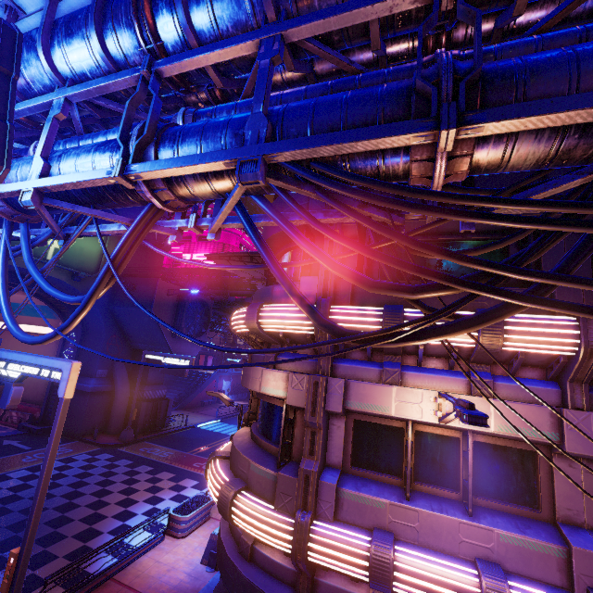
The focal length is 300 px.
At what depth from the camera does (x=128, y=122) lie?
5484 millimetres

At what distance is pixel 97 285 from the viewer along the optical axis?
607 centimetres

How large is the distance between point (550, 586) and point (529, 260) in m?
5.82

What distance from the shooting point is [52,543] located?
11.8 meters

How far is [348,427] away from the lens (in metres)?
7.33

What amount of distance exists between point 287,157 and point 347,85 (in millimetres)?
2262

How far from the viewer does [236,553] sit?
763cm

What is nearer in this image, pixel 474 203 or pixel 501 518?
pixel 474 203

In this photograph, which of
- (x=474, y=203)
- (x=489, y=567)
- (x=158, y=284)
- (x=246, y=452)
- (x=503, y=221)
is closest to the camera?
(x=503, y=221)

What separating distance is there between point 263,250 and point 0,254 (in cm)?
739

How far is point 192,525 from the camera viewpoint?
13.2 meters

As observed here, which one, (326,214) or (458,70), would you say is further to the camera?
(326,214)

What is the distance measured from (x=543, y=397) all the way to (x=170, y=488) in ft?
62.9

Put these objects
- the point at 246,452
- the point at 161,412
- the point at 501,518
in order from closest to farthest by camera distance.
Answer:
the point at 501,518, the point at 246,452, the point at 161,412

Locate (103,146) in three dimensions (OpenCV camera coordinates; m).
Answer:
(-3.82, -2.96, 5.86)

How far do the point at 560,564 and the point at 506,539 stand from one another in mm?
808

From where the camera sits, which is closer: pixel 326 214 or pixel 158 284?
pixel 326 214

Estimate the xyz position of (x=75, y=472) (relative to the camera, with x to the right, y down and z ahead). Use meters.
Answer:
(-13.47, 10.71, 18.08)

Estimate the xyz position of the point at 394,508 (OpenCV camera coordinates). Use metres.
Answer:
(2.04, 4.41, 6.18)

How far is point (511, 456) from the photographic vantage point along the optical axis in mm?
6301

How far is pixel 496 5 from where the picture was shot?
14.4 ft

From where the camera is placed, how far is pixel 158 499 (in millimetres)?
16000

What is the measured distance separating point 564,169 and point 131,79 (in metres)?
9.17
